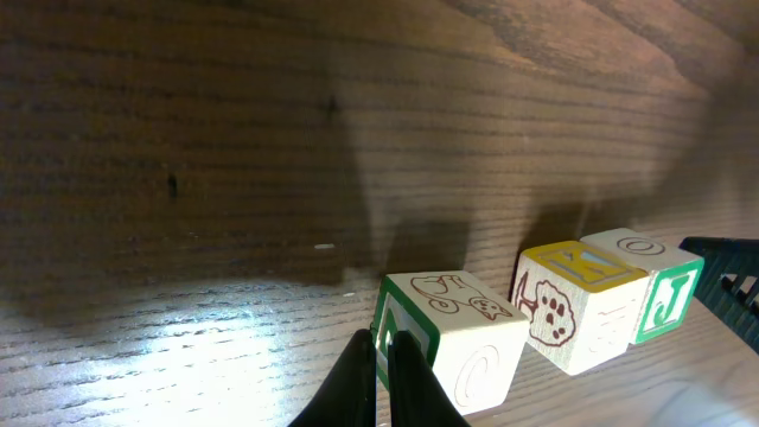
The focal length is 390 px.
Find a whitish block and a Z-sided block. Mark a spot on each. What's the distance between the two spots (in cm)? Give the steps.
Whitish block: pixel (673, 267), depth ≈ 12.7 cm
Z-sided block: pixel (467, 327), depth ≈ 9.2 cm
Gap across the image ≈ 7.7 cm
Depth gap = 12.7 - 9.2 = 3.5 cm
Total distance = √(gap across the image² + depth gap²) = √(7.7² + 3.5²) = 8.5 cm
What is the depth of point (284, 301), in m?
0.101
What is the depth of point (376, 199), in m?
0.104
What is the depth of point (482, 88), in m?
0.108
